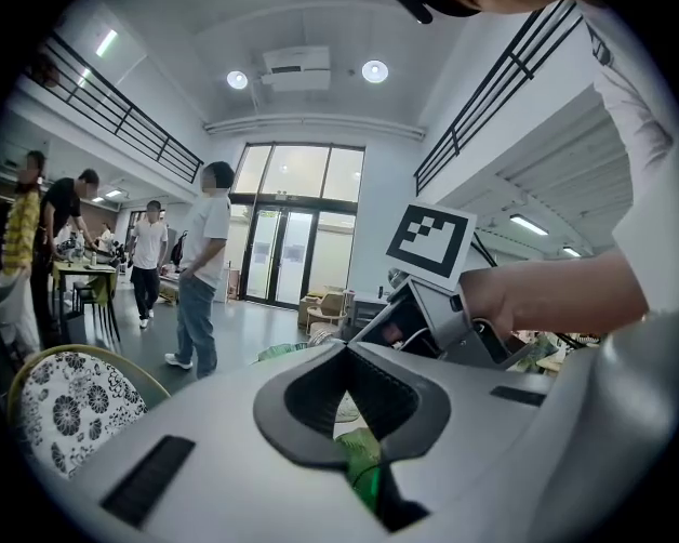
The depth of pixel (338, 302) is 2.76m.
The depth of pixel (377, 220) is 3.52m.
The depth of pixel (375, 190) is 3.52m.
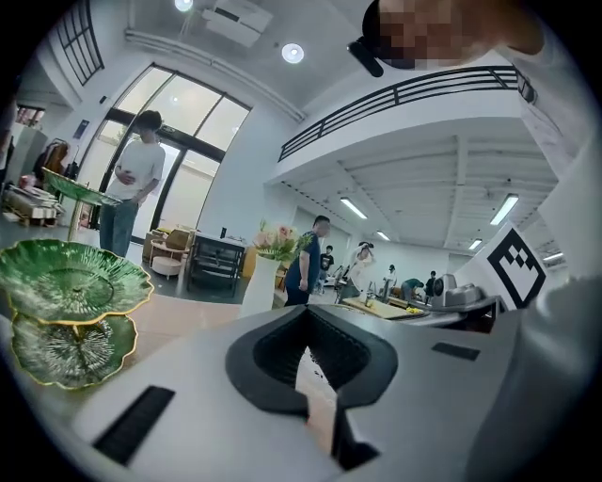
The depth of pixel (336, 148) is 1.78m.
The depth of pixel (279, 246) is 0.38m.
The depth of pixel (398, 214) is 3.57m.
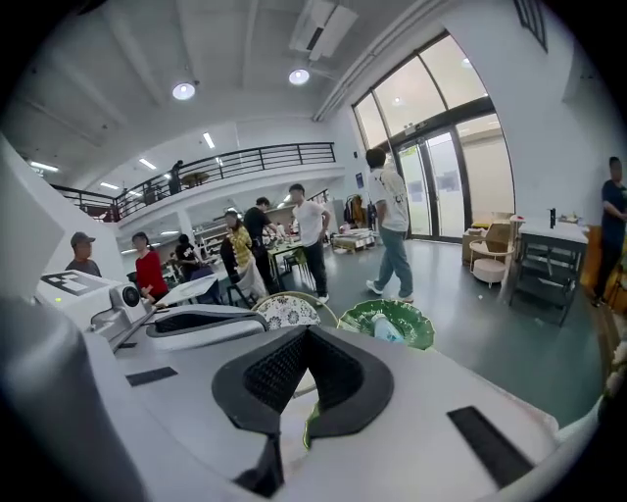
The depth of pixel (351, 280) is 2.41m.
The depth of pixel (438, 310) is 1.21m.
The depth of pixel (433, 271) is 1.90m.
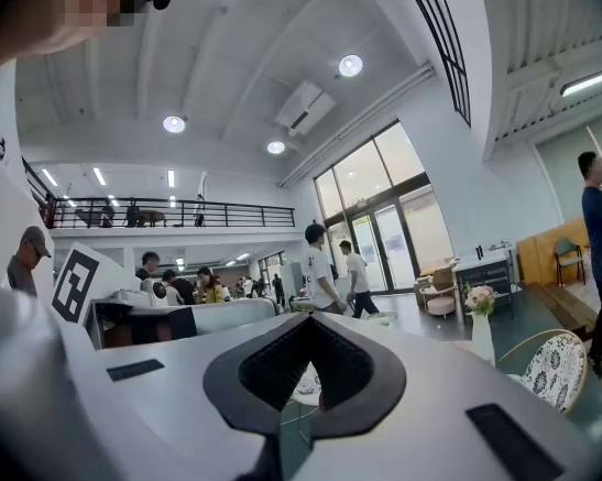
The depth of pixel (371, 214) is 4.35m.
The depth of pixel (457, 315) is 1.78m.
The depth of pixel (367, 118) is 3.55m.
